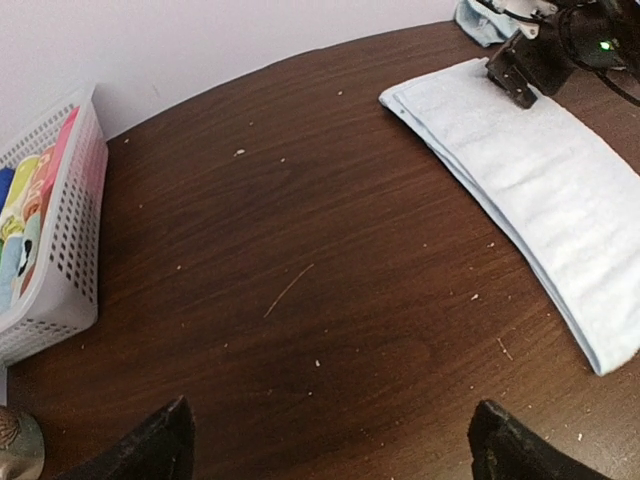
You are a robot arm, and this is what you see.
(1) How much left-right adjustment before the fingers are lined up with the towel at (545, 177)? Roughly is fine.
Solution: 7 inches to the right
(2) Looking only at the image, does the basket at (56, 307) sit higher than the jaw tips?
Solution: yes
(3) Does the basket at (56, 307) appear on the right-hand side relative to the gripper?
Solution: no
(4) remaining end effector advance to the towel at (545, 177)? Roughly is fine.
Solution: approx. 8 inches
